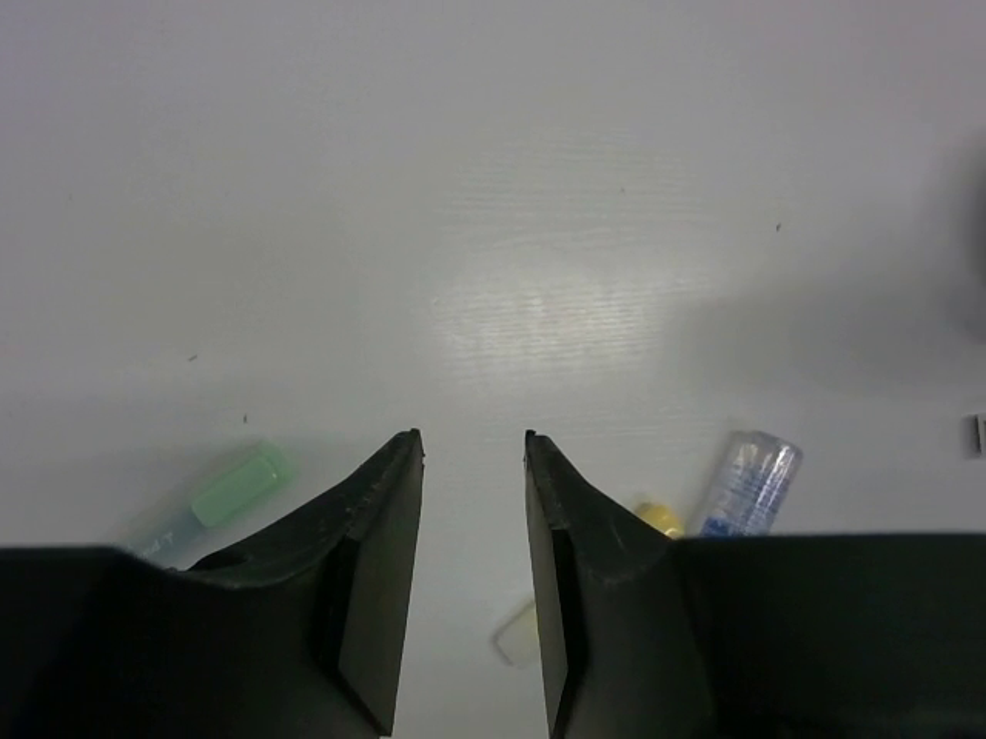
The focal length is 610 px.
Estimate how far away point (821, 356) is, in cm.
36.4
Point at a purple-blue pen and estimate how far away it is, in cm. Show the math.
Pixel: (752, 481)
Edges: (710, 476), (779, 508)
Size in the image = √((779 - 710)² + (508 - 476)²) = 76 px
Real size ≈ 4.7 cm
Distance = focal length × real size / size in the image = 610 × 4.7 / 76 = 37.7 cm
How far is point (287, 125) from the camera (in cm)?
30.7
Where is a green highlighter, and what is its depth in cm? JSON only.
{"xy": [239, 485], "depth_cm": 29.2}
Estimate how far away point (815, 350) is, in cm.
36.3
